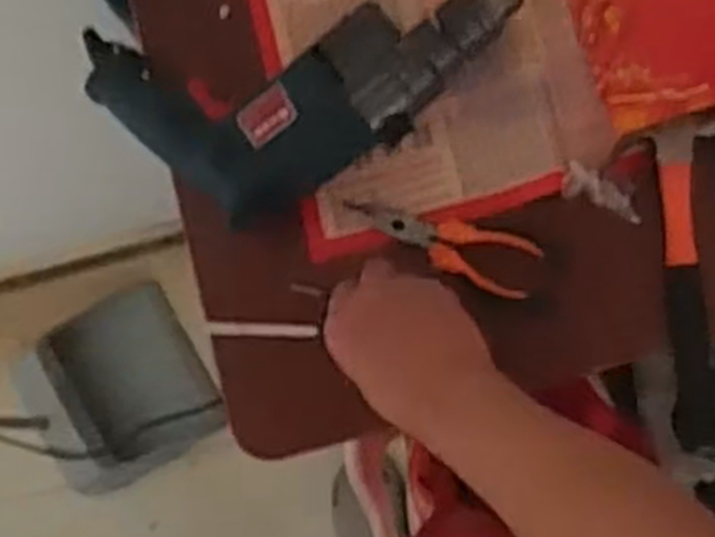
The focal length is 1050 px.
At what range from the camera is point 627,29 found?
763 mm

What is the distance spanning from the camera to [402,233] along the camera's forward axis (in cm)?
75.9

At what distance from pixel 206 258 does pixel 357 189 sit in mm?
121

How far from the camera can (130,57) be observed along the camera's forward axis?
0.821 meters

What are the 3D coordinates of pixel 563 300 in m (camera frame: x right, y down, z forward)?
(0.150, 0.023, 0.747)

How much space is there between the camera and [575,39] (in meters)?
0.756

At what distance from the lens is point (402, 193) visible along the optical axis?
0.778m

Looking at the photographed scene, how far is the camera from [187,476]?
158.8 centimetres

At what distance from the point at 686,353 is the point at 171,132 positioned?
1.324 feet

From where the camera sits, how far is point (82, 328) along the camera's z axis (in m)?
1.606

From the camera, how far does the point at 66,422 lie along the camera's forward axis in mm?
1592

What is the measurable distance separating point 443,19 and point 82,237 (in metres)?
1.137

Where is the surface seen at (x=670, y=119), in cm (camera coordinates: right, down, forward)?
(21.6, -10.3, 70.0)

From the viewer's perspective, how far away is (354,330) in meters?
0.676

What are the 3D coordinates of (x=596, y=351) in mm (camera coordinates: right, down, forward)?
(175, 60, 747)

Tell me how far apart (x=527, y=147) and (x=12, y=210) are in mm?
1161
